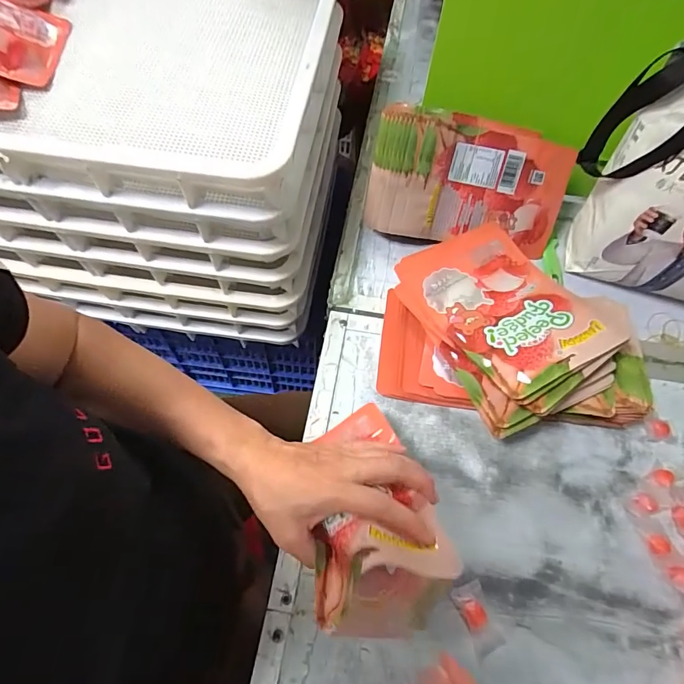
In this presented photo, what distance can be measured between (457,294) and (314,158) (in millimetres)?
294

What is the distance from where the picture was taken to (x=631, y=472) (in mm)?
510

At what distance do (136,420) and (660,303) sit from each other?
68.7 cm

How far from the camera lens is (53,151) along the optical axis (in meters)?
0.447

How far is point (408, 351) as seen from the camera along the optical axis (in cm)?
56.0

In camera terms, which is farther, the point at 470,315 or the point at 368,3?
the point at 368,3

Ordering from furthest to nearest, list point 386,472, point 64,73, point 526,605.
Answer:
point 64,73
point 526,605
point 386,472

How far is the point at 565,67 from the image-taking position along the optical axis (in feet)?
2.586

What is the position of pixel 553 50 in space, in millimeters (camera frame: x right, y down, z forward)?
(369, -509, 760)

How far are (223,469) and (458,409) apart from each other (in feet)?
0.983

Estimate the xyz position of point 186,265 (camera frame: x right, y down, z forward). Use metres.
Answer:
(-0.220, -0.109, 0.617)

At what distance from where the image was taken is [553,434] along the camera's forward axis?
0.530 m

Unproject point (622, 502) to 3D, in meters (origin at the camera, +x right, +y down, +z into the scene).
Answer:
(0.317, 0.182, 0.493)

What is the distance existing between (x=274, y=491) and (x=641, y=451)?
0.448 meters

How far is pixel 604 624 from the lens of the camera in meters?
0.435

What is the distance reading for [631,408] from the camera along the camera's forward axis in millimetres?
488

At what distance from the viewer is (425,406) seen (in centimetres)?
54.2

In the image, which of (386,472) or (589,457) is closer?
(386,472)

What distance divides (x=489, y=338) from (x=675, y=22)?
62.6 centimetres

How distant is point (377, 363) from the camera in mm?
568

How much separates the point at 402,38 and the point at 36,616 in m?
1.102

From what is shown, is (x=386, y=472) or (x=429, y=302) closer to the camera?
(x=386, y=472)

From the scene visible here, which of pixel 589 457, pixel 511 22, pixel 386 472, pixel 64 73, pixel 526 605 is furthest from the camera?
pixel 511 22
